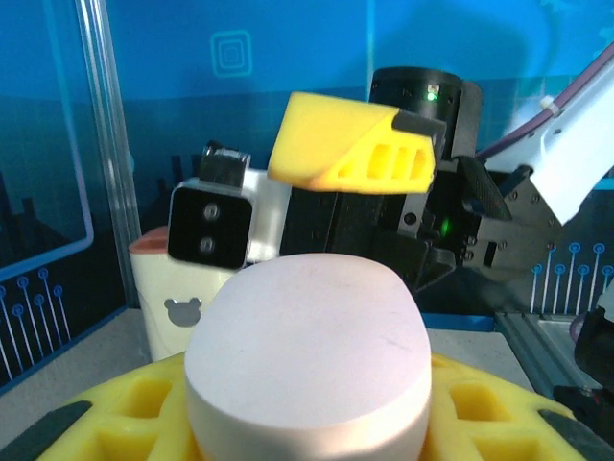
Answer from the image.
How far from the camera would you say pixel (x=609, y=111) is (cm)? 24.5
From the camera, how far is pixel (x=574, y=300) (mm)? 639
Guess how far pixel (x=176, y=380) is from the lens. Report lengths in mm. 69
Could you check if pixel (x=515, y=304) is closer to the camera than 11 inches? No
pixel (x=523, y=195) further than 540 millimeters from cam No
